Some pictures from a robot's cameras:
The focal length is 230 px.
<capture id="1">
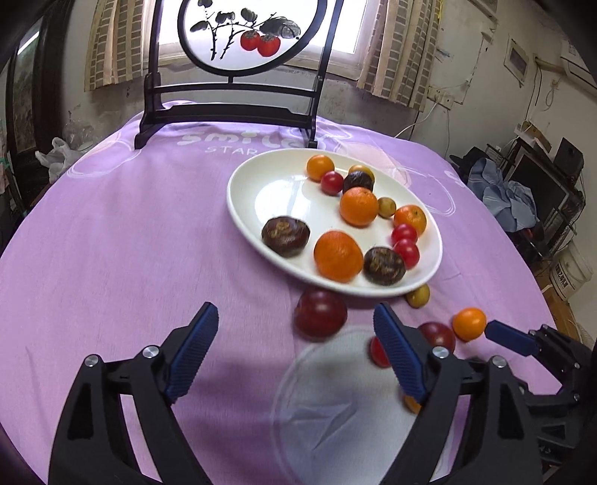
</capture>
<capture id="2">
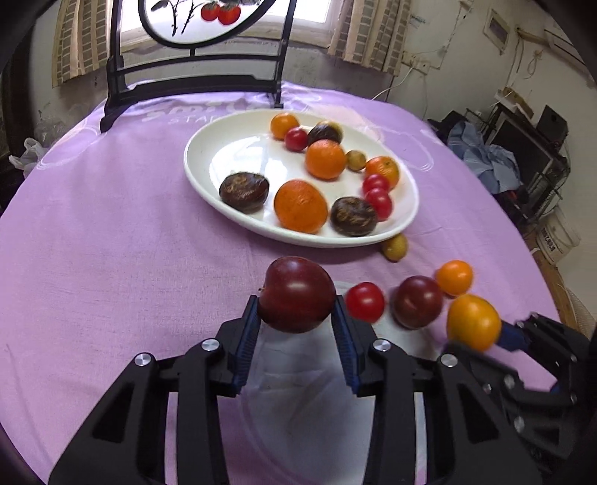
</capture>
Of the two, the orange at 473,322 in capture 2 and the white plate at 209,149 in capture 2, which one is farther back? The white plate.
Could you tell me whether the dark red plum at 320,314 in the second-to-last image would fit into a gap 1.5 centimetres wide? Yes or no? No.
